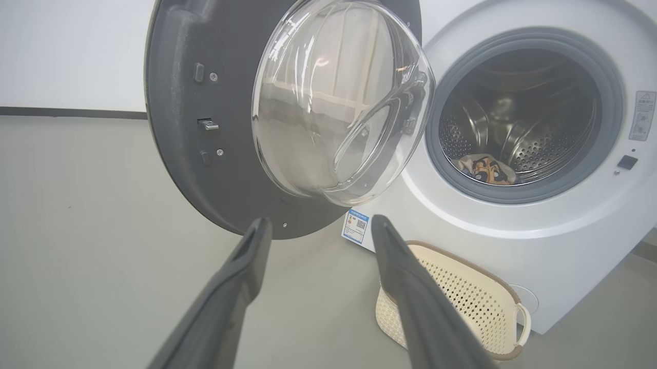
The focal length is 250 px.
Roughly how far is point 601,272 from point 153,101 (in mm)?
757

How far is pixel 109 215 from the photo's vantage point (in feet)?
2.411

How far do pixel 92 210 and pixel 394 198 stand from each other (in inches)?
35.10

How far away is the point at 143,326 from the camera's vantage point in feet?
1.579

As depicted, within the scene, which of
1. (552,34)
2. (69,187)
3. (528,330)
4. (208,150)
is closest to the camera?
(208,150)

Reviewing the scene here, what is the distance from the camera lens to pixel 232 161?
0.868ft

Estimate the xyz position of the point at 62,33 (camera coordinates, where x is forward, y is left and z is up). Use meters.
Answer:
(1.143, 1.308, 0.730)

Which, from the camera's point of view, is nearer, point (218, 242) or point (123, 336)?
point (123, 336)

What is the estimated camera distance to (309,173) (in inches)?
11.46

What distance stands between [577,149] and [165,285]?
0.883 m

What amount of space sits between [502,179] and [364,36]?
23.22 inches

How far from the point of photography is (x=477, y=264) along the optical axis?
22.71 inches

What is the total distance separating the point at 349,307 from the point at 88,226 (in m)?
0.751

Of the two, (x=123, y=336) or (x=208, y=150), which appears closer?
(x=208, y=150)

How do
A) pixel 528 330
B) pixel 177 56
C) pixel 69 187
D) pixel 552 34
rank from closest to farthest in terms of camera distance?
1. pixel 177 56
2. pixel 552 34
3. pixel 528 330
4. pixel 69 187

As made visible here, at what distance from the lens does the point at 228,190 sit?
0.275 meters

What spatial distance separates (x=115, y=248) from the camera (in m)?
0.633

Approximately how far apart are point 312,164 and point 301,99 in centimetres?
7.2

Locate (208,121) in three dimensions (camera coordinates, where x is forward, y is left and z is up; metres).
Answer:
(0.230, 0.110, 0.054)

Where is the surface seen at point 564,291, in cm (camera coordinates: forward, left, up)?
(50.1, -49.1, -23.1)

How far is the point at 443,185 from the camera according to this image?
22.25 inches

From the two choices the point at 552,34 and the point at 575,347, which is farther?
the point at 575,347

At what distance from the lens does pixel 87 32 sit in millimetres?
1169
